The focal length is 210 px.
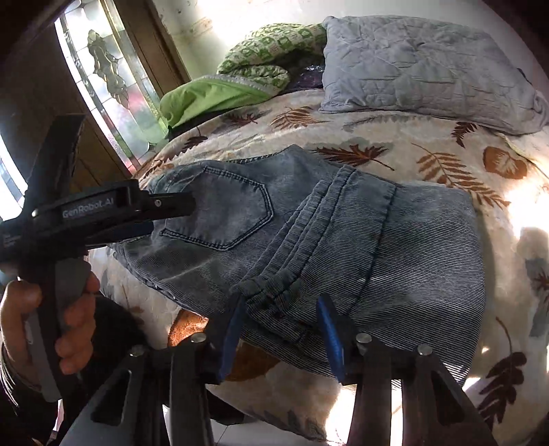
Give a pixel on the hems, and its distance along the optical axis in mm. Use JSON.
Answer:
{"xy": [268, 288], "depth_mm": 157}

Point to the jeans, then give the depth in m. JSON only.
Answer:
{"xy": [343, 233], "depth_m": 0.174}

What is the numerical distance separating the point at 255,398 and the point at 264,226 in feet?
0.542

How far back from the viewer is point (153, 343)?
0.195 m

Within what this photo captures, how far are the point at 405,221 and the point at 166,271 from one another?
0.222 m

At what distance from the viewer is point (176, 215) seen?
0.472ft

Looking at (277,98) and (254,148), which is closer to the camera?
(254,148)

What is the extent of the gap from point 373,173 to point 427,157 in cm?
11.2

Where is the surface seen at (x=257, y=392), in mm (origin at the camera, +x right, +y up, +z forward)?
(-17, -123, 139)

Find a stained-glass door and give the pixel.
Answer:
(102, 79)

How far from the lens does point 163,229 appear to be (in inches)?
9.07

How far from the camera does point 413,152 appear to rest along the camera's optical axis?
10.14 inches

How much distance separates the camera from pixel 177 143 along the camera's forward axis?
504mm

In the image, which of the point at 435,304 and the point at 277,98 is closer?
the point at 435,304

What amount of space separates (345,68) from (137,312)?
2.009ft

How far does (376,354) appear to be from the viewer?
65mm

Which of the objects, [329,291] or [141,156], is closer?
[329,291]

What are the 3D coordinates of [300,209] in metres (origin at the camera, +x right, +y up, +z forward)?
(0.023, 0.034, 0.217)

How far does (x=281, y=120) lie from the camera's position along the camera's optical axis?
42.8 cm

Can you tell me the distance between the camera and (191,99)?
20.12 inches
